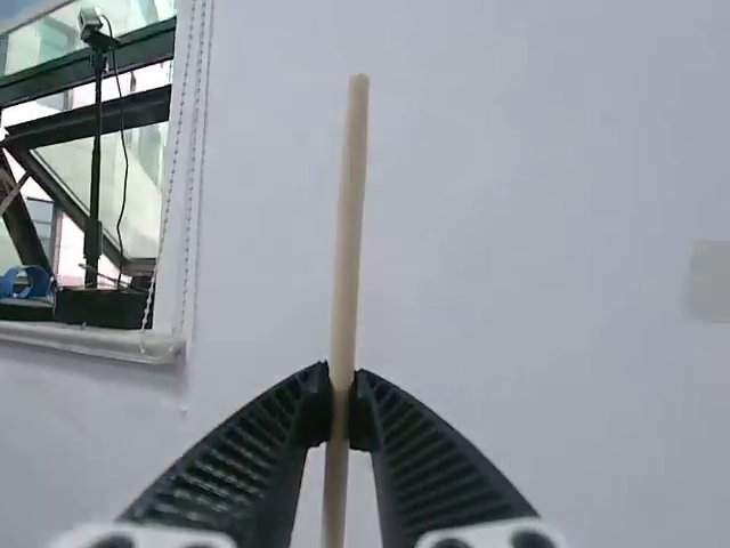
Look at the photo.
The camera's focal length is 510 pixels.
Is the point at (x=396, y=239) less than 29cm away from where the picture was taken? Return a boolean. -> false
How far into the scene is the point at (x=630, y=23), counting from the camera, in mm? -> 379mm
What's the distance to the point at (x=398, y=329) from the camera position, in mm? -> 458mm
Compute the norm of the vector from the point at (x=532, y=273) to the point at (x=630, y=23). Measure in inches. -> 7.7in
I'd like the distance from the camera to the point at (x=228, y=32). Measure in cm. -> 56.4cm
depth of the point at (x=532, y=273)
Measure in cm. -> 40.8cm
